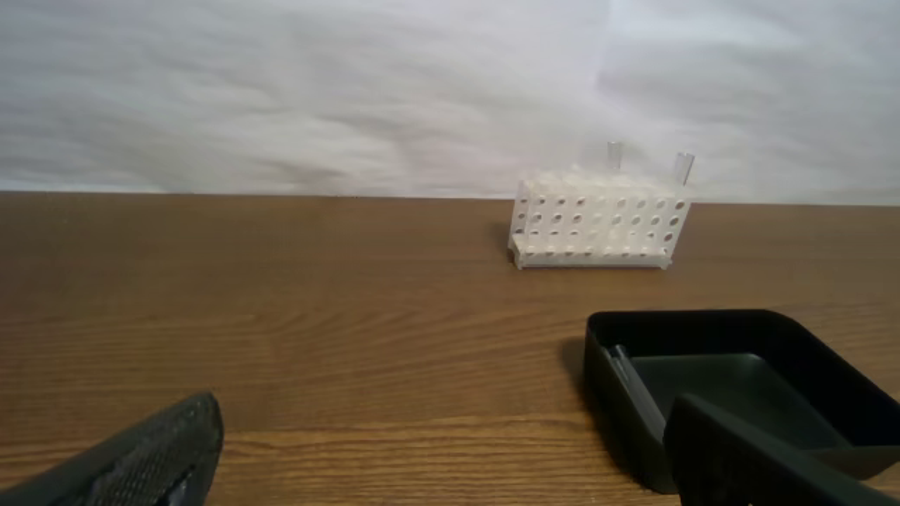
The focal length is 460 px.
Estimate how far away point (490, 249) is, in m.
0.52
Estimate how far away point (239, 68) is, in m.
0.53
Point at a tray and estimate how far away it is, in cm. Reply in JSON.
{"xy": [703, 331], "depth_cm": 37.2}
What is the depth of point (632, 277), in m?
0.49
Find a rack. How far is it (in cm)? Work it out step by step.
Location: (598, 224)
Opposite edges: (513, 205), (689, 205)
Apparent size = 689 − 513 = 176 px
Physical size ≈ 18.5 cm
Depth = focal length × physical size / apparent size = 460 × 18.5 / 176 = 48.4 cm
